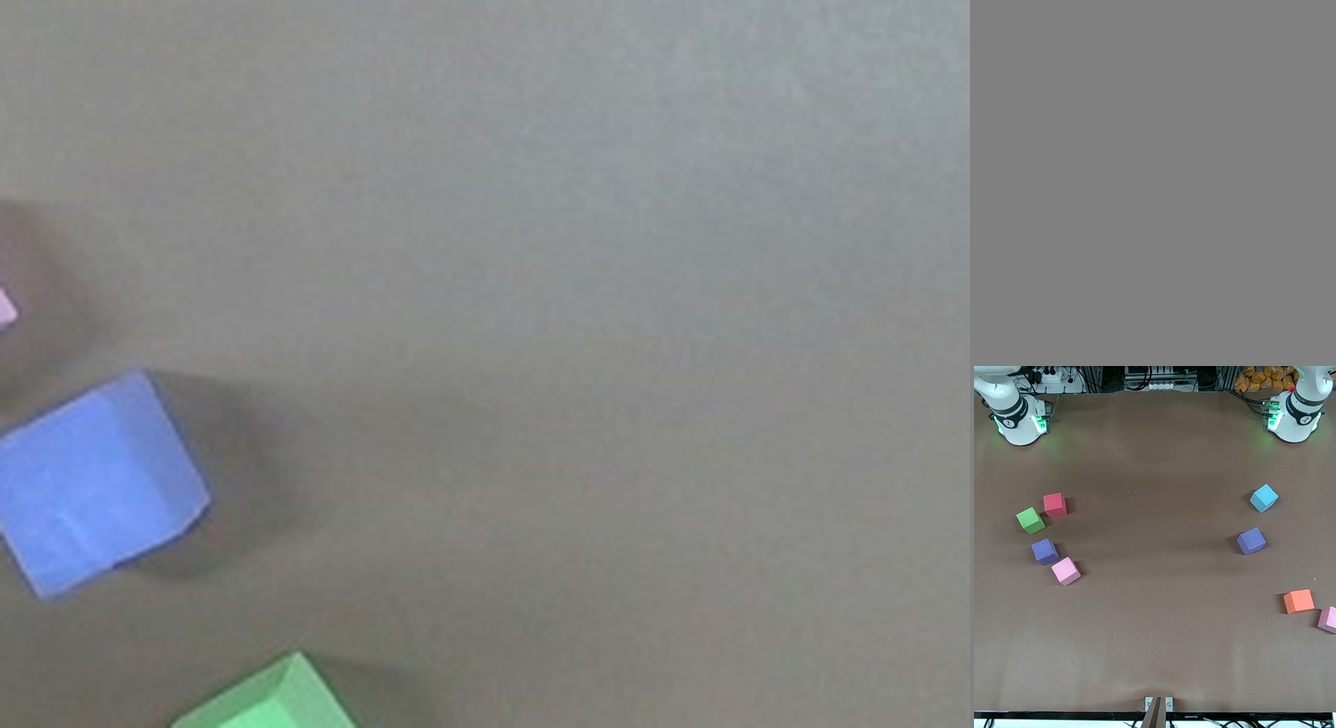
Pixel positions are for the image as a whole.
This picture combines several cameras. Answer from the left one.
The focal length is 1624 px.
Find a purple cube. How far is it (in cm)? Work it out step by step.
Pixel: (85, 483)
Edges: (4, 530), (183, 440)
Apparent size = sqrt((183 - 4)^2 + (530 - 440)^2) = 200 px
Actual size: about 7.1 cm
Distance from the camera = focal length * actual size / apparent size = 1624 * 7.1 / 200 = 57.7 cm
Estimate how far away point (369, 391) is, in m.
0.63
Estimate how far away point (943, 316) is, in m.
0.62
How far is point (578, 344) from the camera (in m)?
0.63
